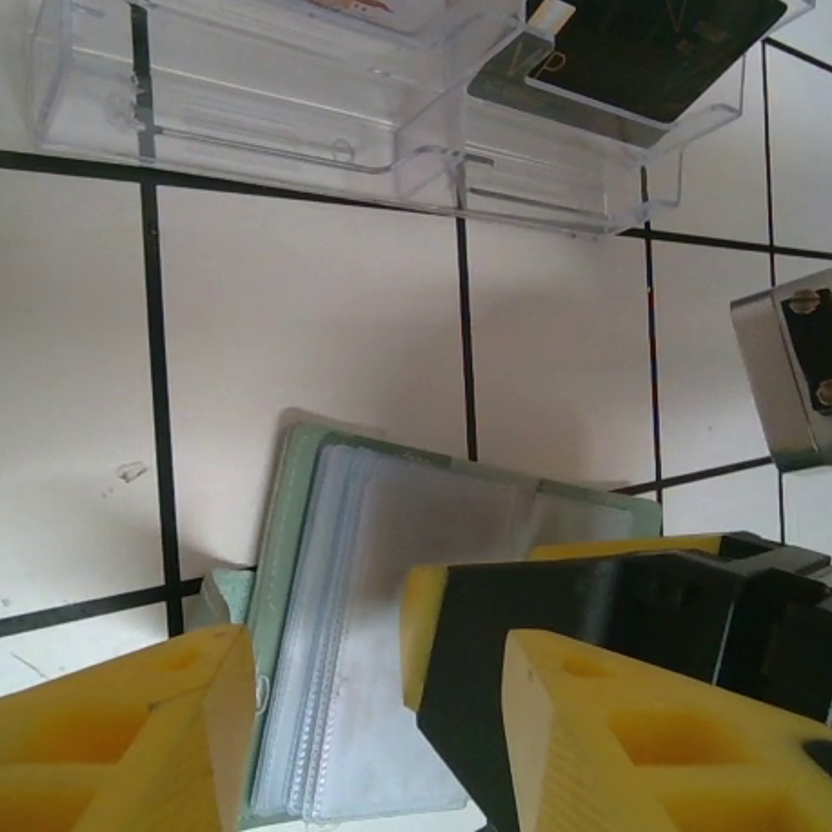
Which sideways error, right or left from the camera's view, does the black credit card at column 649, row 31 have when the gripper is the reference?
right
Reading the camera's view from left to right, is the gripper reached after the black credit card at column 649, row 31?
no
